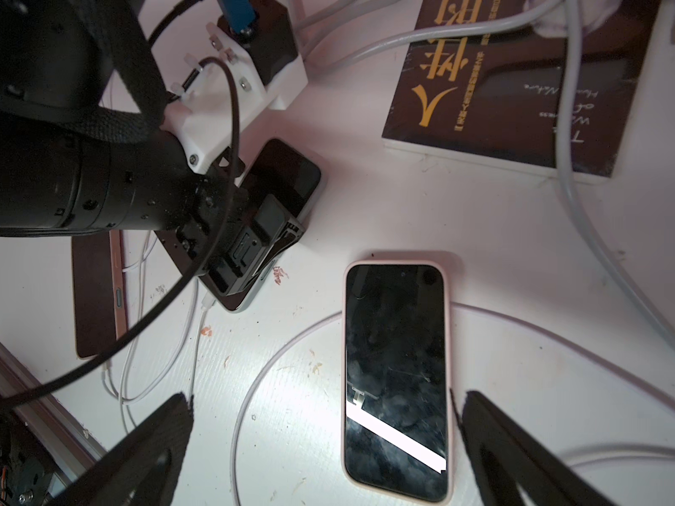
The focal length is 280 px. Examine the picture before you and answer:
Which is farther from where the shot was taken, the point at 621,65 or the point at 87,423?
the point at 87,423

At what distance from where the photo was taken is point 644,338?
179 mm

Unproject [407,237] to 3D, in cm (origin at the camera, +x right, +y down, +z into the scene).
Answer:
(5.4, -1.2, 22.6)

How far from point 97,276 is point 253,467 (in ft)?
0.847

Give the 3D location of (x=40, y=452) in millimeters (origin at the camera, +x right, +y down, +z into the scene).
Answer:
(-346, 217, 314)

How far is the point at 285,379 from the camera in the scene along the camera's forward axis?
0.793 feet

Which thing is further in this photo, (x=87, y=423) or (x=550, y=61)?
(x=87, y=423)

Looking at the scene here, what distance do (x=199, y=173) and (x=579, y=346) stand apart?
256mm

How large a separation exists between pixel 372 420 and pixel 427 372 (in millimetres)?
51

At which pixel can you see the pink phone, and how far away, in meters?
(398,372), 0.204 meters

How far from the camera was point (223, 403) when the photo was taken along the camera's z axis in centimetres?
25.6

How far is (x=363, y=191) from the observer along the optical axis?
0.788ft

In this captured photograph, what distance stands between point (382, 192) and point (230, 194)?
0.125 m

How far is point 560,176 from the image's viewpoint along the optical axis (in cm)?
18.6

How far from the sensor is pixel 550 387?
18.9cm

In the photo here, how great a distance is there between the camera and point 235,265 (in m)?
0.187

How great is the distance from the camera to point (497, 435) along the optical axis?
7.9 cm

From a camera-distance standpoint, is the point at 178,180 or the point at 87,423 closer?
the point at 178,180

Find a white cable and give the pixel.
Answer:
(195, 350)
